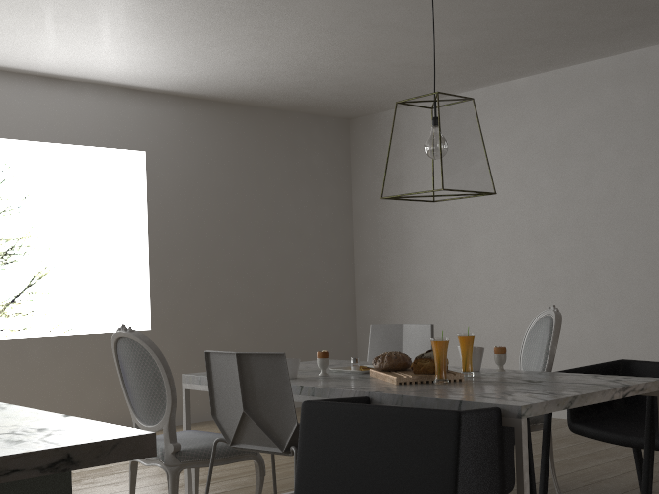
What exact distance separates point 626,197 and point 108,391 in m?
3.62

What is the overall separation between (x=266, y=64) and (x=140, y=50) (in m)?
0.83

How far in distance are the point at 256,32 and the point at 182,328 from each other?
7.67 feet

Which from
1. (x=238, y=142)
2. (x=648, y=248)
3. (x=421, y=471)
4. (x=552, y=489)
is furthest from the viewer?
(x=238, y=142)

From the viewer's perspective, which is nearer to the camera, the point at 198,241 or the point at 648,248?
the point at 648,248

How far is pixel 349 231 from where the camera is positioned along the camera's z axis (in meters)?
7.44

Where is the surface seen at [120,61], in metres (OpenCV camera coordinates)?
(-1.28, -1.14, 5.38)

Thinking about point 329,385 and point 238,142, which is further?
point 238,142

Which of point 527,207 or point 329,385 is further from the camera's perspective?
point 527,207

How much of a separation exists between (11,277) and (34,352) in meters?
0.64

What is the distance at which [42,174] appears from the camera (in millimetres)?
6040

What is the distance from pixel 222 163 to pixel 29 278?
165 cm

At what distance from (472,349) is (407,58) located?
2.73 m

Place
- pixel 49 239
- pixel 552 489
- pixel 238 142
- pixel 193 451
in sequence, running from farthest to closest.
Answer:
pixel 238 142
pixel 49 239
pixel 552 489
pixel 193 451

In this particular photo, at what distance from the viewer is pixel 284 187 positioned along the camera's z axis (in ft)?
22.9

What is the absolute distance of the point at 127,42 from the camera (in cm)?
499

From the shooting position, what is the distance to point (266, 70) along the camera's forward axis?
5.73 meters

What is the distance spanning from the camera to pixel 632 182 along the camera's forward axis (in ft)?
18.4

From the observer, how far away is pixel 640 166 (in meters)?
5.58

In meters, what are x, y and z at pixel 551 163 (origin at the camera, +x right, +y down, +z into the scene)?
(1.52, -0.57, 6.05)

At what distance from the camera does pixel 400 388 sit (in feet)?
10.0

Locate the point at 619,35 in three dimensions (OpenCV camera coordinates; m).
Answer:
(1.71, -1.24, 5.27)

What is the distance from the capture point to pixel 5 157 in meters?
5.87
